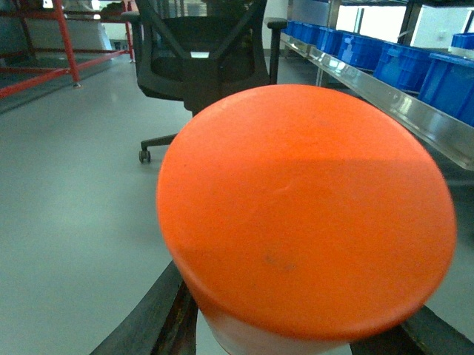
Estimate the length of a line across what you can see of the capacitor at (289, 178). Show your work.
Real size ≈ 6.1 cm
Edges: (248, 89), (363, 338)
Size in the image = √((363 - 248)² + (338 - 89)²) = 274 px
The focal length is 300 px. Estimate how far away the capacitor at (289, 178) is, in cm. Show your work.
Distance from the camera = focal length · real size / size in the image = 300 · 6.1 / 274 = 6.7 cm
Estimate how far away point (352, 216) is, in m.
0.067
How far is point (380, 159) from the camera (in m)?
0.072
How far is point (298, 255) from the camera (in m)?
0.063
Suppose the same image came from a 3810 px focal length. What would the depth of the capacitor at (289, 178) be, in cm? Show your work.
Distance from the camera = focal length · real size / size in the image = 3810 · 6.1 / 274 = 84.8 cm
